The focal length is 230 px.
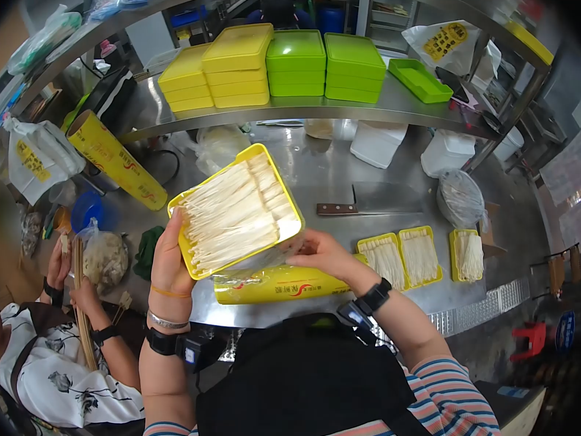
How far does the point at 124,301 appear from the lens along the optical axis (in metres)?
0.494

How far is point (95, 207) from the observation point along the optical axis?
66.2cm

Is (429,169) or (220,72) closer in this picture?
(220,72)

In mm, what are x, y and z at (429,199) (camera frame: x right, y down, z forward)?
(468, -63, 654)

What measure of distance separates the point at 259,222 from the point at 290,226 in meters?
0.036

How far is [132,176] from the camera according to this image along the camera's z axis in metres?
0.503

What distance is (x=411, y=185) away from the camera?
2.222ft

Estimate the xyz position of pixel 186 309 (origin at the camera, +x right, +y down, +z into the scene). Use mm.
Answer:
(-142, 126, 269)

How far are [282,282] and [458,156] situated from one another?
641 millimetres

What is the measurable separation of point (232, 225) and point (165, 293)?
12.8 centimetres

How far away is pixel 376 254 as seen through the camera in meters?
0.560

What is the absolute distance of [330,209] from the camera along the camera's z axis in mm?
659

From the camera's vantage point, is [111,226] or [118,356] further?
[111,226]

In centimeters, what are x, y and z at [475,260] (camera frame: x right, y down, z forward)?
(55.6, 12.8, 49.6)

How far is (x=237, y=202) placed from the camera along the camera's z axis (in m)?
0.269

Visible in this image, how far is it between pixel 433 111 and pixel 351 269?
45.8 centimetres

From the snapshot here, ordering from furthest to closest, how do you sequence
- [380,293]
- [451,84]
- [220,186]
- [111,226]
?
[111,226] > [451,84] > [380,293] > [220,186]

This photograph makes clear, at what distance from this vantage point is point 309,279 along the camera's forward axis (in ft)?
1.602

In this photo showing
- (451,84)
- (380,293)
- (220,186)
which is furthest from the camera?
(451,84)

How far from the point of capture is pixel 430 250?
1.827 feet

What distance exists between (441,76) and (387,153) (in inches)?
14.90

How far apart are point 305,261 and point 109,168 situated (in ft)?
1.713

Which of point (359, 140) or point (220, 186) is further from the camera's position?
point (359, 140)
